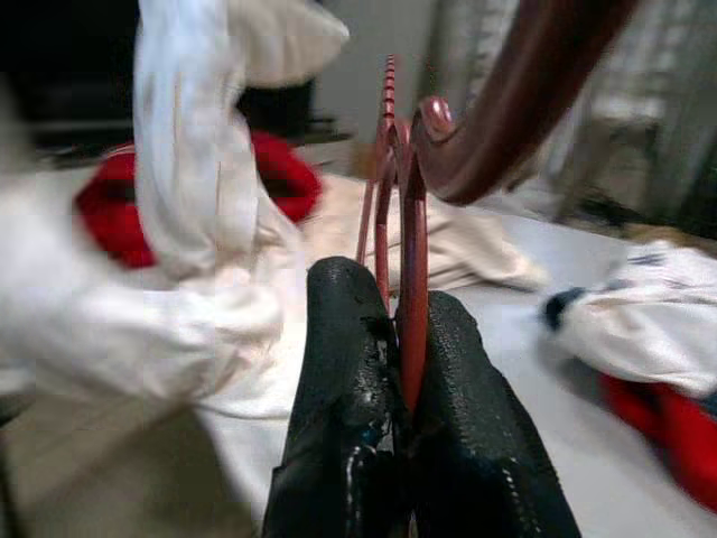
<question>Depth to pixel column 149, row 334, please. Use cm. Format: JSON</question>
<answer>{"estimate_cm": 27.6}</answer>
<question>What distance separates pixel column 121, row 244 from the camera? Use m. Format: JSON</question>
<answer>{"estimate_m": 0.497}</answer>
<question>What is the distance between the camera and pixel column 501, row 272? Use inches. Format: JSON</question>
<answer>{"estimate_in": 21.1}</answer>
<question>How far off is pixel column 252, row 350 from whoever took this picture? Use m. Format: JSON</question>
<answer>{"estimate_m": 0.316}</answer>
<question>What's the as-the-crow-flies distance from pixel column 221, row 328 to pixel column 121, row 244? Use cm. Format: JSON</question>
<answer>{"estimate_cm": 27.3}</answer>
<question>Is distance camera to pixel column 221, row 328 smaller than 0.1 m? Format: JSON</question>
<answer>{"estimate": false}</answer>
